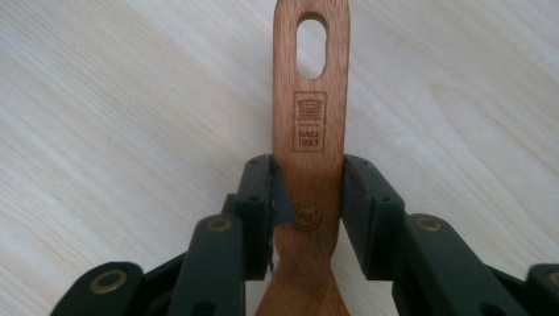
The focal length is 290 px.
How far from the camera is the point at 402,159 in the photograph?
0.144m

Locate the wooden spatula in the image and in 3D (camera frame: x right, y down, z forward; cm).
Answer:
[310,132], at (1.0, -0.8, 9.3)

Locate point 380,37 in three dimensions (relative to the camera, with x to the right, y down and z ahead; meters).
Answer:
(0.050, -0.059, 0.140)

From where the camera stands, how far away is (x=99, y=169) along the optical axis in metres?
0.144

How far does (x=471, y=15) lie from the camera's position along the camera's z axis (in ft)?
0.459

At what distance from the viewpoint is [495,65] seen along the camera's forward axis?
0.141 metres

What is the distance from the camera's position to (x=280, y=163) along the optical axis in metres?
0.095

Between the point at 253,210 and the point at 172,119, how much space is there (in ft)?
0.296

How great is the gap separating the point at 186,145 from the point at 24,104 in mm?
84

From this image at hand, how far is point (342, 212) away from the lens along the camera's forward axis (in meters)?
0.098

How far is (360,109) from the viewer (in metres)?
0.142

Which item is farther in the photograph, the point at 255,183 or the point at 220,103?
the point at 220,103

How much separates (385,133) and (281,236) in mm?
80

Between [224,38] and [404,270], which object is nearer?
[404,270]

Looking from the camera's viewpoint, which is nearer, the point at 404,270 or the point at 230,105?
the point at 404,270

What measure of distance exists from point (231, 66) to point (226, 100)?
0.056 feet

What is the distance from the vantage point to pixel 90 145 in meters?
0.144

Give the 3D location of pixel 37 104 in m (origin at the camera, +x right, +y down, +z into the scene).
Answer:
(-0.121, -0.027, 0.142)
